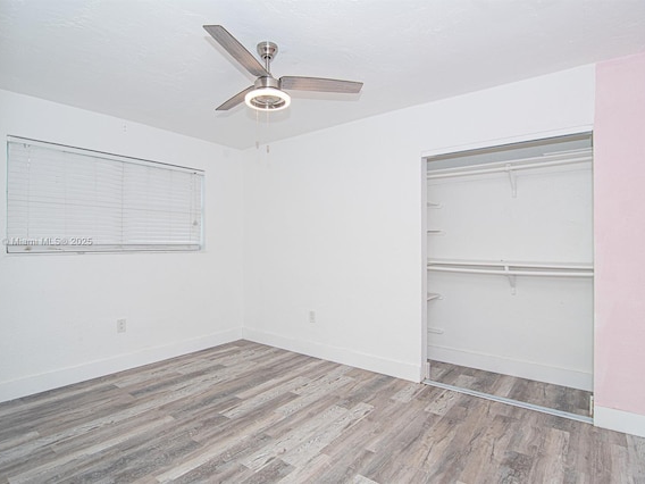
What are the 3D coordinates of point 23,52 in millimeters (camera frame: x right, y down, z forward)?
(-1943, -1227, 2274)

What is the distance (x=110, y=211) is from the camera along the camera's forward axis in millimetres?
3501

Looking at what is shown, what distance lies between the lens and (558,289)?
3422mm

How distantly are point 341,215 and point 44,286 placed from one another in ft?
9.20

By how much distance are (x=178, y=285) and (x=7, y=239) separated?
1.60m

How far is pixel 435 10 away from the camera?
1.95m

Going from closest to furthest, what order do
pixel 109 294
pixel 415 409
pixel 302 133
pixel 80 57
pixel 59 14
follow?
pixel 59 14 → pixel 80 57 → pixel 415 409 → pixel 109 294 → pixel 302 133

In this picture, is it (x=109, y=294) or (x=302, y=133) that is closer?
(x=109, y=294)

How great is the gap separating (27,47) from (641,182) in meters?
4.00

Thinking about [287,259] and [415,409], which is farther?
[287,259]

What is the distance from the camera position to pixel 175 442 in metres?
2.28

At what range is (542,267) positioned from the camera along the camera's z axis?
11.1 feet

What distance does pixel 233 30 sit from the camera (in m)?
2.07

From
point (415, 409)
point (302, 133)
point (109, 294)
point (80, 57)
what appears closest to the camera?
point (80, 57)

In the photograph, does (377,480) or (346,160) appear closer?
(377,480)

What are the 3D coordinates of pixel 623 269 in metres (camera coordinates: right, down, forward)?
(1.98, 0.18, 2.45)

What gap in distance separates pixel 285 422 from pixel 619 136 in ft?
9.81

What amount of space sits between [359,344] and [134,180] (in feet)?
9.45

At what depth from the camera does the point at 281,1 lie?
6.00 feet

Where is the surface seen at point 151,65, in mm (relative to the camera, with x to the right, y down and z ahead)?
(-1185, -1222, 2457)

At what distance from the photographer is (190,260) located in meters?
4.15

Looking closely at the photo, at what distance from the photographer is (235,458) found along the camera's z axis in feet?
6.97

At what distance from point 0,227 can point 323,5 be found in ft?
9.73
